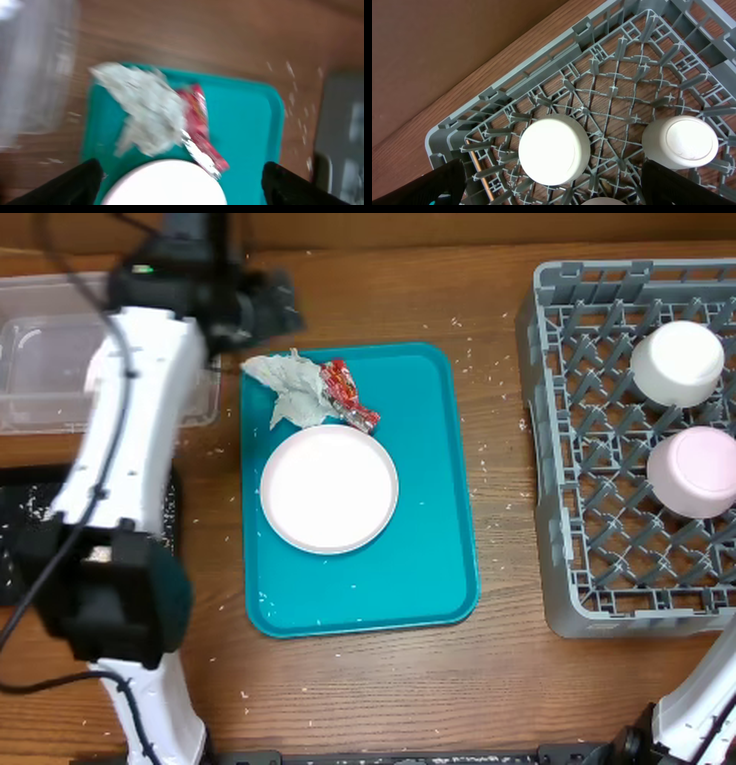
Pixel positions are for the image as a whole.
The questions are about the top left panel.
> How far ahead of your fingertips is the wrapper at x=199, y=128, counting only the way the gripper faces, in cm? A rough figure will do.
16
